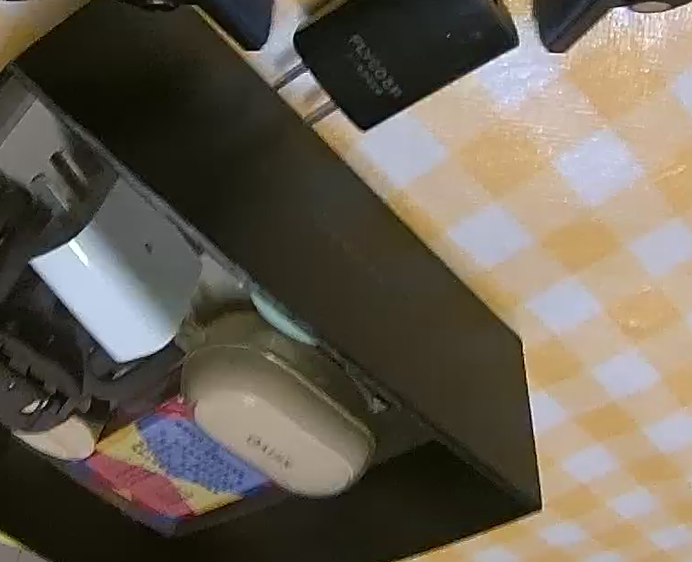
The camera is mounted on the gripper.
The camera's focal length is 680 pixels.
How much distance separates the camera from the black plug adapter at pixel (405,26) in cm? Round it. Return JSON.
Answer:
{"estimate_cm": 14}
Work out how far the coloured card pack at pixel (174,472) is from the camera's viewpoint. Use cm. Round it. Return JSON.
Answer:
{"estimate_cm": 27}
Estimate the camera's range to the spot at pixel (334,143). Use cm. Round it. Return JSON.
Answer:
{"estimate_cm": 19}
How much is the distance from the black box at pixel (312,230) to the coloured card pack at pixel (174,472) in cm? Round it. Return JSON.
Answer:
{"estimate_cm": 16}
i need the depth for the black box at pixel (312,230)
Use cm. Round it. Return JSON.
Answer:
{"estimate_cm": 16}
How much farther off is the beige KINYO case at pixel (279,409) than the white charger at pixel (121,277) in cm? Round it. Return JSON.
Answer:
{"estimate_cm": 3}
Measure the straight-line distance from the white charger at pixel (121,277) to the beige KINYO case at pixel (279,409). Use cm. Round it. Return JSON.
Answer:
{"estimate_cm": 6}
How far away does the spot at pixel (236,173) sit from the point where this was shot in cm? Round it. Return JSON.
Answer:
{"estimate_cm": 15}
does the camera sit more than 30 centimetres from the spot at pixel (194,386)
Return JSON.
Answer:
{"estimate": false}
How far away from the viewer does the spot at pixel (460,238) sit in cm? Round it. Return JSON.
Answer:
{"estimate_cm": 20}
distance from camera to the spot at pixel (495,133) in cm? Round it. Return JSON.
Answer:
{"estimate_cm": 18}
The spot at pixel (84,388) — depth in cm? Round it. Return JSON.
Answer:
{"estimate_cm": 20}
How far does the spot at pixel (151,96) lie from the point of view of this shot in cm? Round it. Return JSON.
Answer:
{"estimate_cm": 13}
